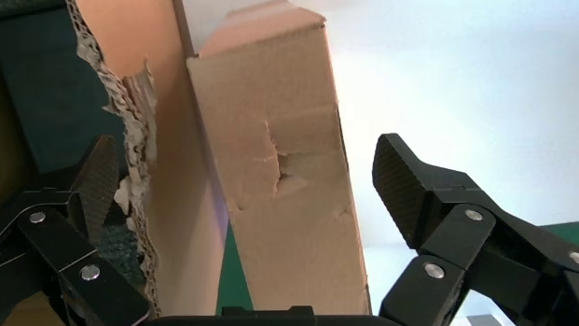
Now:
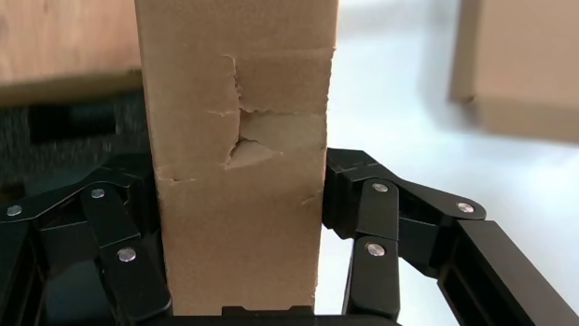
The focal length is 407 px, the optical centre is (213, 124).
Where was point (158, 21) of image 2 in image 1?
moved
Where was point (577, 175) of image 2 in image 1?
out of view
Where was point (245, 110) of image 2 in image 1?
moved
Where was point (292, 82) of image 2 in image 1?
moved
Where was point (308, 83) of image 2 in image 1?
moved
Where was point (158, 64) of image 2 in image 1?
moved
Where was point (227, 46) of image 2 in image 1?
moved
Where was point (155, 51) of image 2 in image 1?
moved
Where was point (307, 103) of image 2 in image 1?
moved
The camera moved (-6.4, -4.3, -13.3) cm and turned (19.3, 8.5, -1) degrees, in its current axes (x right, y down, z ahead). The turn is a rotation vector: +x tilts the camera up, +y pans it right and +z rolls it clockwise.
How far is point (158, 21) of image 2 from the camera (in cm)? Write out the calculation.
Match in image 1: it moved, so can't triangulate
Estimated depth ≈ 11.2 cm
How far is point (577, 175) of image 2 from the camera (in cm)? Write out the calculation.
Match in image 1: out of view, so can't triangulate
Estimated depth ≈ 53.3 cm
